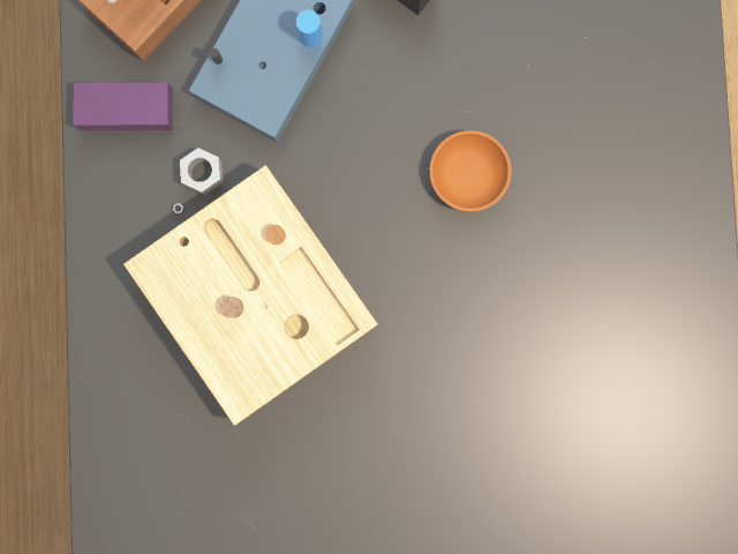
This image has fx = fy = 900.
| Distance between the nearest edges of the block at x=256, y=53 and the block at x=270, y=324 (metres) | 0.03 |
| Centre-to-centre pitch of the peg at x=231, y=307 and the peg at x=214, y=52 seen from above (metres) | 0.25 |
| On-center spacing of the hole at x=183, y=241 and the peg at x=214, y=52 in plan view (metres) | 0.19 |
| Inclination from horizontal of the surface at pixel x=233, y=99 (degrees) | 0 |
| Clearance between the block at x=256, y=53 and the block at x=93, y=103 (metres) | 0.02 |
